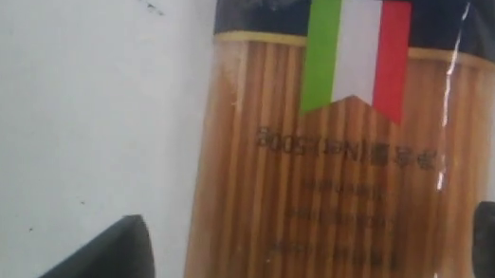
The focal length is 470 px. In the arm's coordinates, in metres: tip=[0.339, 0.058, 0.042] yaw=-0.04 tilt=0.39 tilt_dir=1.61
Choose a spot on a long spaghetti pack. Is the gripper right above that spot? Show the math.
Long spaghetti pack: pixel (351, 198)
Going straight down, the gripper lands at: (308, 243)
Error right in the image ≈ 0.012 m
Error up in the image ≈ 0.014 m
Image right, in the arm's axes = (cos(yaw), sin(yaw)) = (cos(-0.04), sin(-0.04)) = (0.999, -0.040)
Image up, in the arm's axes = (-sin(yaw), cos(yaw)) = (0.040, 0.999)
Move = error right * image right + error up * image up = 0.012 * (0.999, -0.040) + 0.014 * (0.040, 0.999) = (0.013, 0.014) m
Target = tip + move = (0.339, 0.058) + (0.013, 0.014) = (0.352, 0.072) m
Distance to move = sqrt(0.013^2 + 0.014^2) = 0.019 m
Lined up (within 0.02 m)? 0.019 < 0.02, so yes
